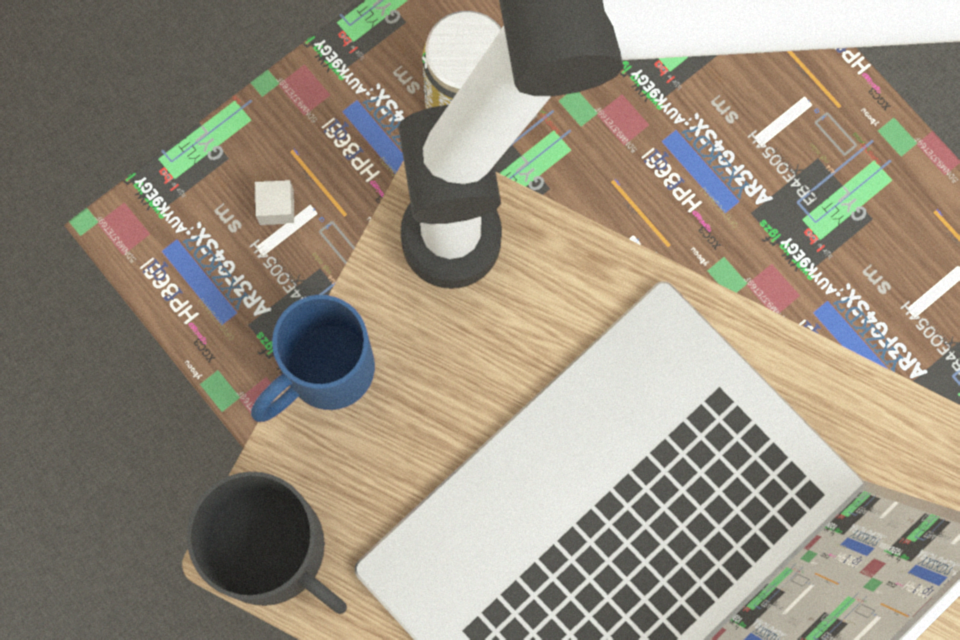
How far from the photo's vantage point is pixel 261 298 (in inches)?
52.00

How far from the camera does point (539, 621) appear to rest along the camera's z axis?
125.9 centimetres

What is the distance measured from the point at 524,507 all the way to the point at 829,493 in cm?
22.5

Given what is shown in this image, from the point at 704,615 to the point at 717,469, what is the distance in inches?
4.22

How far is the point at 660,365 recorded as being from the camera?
130.0cm

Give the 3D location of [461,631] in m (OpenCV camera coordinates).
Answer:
(-0.013, 0.226, 1.258)

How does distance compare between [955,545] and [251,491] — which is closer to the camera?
[955,545]

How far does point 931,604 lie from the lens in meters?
1.086

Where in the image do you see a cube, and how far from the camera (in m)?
[274, 202], 1.309 m

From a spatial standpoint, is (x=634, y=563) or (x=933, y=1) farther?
(x=634, y=563)

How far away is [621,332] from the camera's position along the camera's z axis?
130.5 centimetres

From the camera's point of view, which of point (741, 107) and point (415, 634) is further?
point (741, 107)

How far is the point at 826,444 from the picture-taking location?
128.9 centimetres

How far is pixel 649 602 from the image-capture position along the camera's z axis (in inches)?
49.74

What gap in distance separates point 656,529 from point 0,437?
106.9cm

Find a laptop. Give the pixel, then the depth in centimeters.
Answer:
(664,512), 127.6 centimeters

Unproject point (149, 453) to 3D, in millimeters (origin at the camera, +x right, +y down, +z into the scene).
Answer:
(-395, 160, 2076)

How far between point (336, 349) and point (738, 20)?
492 mm

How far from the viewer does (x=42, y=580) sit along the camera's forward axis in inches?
80.44
